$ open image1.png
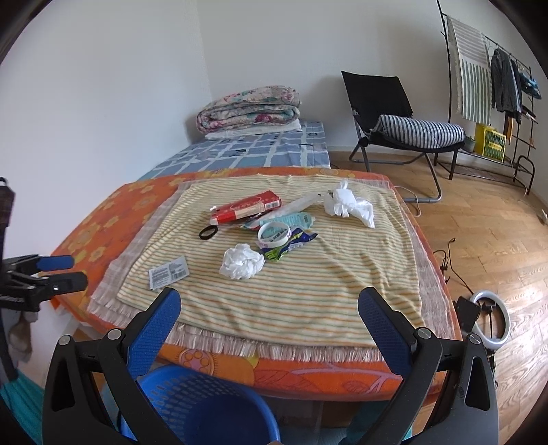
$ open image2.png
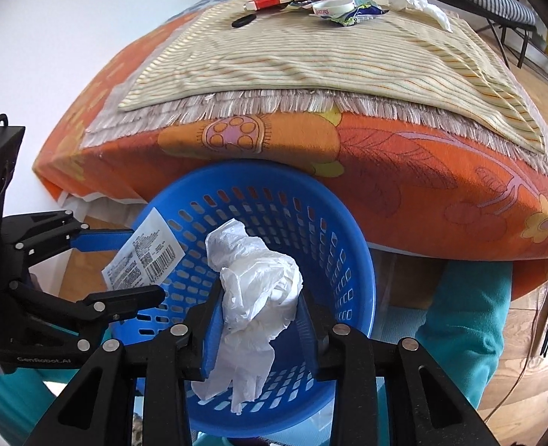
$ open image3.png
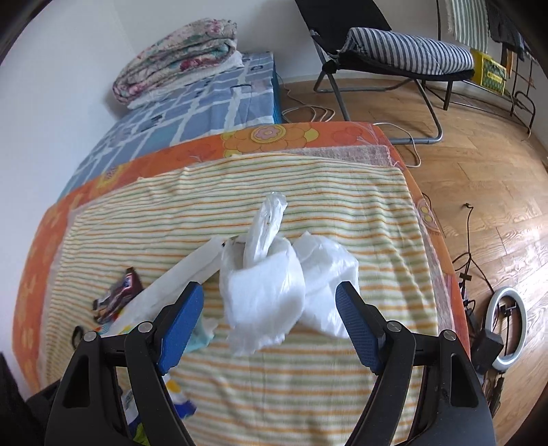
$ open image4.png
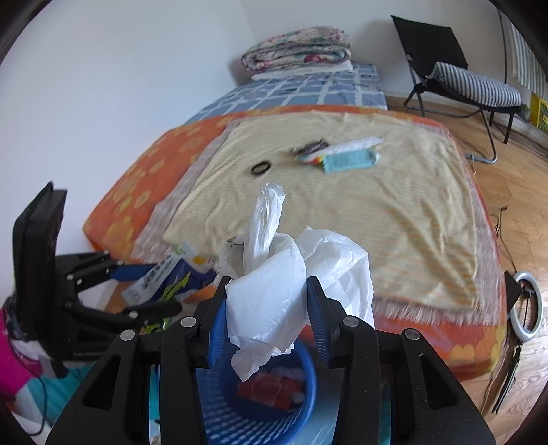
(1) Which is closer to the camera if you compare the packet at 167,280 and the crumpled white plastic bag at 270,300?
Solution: The crumpled white plastic bag
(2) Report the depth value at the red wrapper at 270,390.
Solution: 37.6 cm
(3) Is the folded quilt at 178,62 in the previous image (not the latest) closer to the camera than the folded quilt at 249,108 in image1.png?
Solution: Yes
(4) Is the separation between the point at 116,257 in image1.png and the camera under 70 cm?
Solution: Yes
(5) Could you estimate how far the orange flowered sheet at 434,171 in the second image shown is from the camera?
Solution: 12.6 cm
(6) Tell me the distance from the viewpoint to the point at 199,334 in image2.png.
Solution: 7.3 cm
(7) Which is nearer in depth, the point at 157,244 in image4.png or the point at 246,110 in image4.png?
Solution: The point at 157,244 in image4.png
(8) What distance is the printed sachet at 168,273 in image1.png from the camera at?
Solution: 34.4 cm
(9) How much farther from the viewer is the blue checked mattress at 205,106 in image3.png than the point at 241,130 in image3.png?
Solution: 16.9 cm
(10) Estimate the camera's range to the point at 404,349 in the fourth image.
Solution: 5.3 cm
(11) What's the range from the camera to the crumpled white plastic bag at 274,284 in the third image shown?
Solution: 12.4 cm
